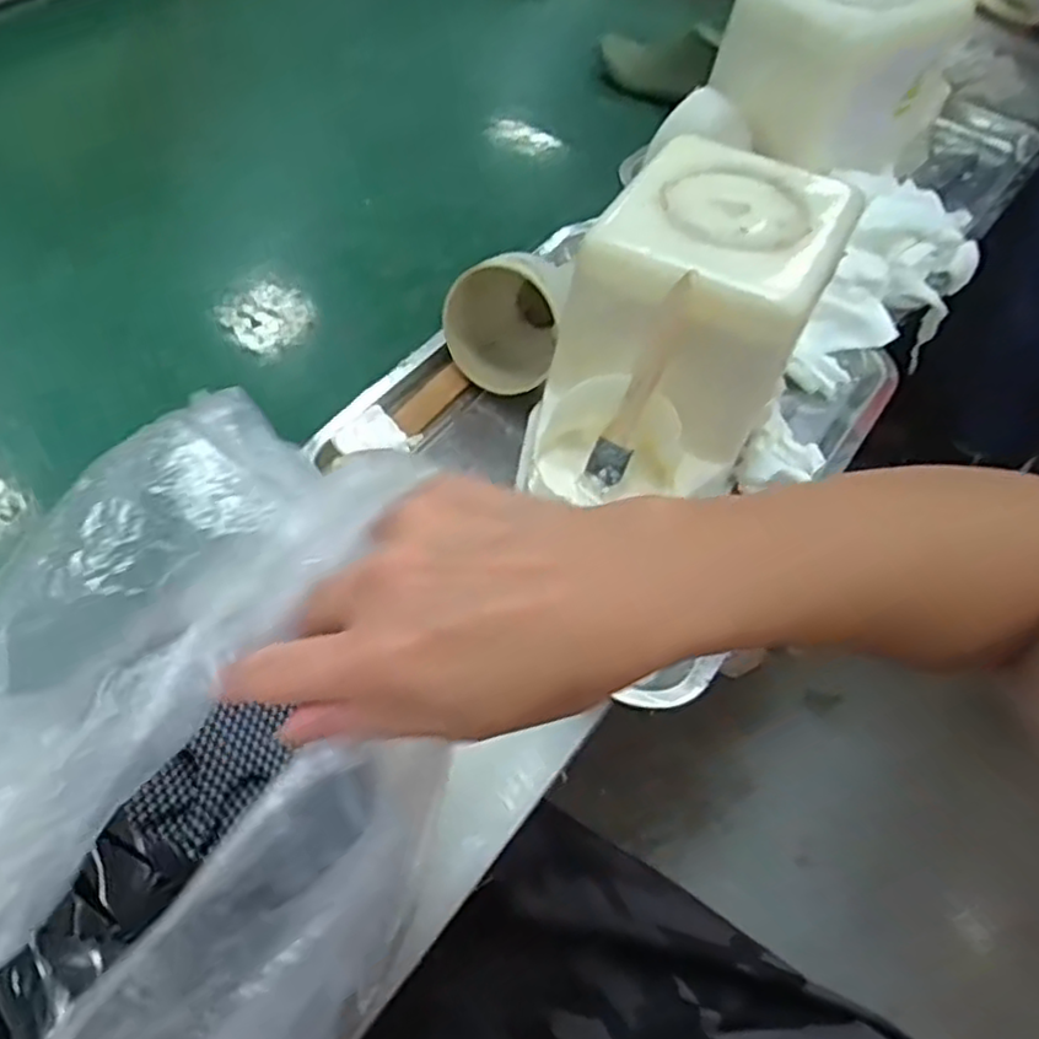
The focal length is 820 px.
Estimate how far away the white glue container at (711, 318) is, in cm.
51.0
